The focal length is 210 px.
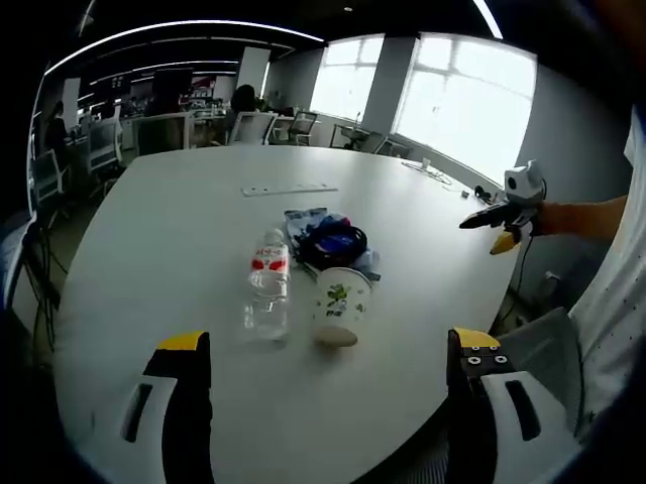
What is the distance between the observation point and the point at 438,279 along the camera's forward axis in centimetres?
40.5

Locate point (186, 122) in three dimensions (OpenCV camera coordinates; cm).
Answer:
(-100.0, -82.5, 107.3)

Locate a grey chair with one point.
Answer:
(545,348)

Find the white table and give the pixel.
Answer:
[141, 242]

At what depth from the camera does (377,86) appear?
2628 mm

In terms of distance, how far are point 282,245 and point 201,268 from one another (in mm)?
138

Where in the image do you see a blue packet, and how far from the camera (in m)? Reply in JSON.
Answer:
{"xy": [308, 217], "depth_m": 0.458}

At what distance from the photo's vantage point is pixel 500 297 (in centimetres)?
39.4

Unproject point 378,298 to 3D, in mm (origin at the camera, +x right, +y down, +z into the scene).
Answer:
(79, 95, 330)

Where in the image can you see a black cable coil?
[334, 240]

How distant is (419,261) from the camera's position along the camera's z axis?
444mm

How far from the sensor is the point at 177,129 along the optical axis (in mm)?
1060

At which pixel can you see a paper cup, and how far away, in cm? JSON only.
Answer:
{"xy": [338, 301], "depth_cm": 23.6}

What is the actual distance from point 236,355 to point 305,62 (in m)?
5.774

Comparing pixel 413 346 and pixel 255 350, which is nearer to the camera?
pixel 255 350

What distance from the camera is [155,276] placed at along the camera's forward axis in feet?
0.813

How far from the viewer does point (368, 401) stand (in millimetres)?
188

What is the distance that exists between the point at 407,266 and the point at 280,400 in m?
0.345

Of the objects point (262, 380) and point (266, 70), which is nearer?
point (262, 380)

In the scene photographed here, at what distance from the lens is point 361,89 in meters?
2.944

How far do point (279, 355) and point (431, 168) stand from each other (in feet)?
6.715

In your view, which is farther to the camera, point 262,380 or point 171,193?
point 171,193

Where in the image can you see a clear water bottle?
(265,289)
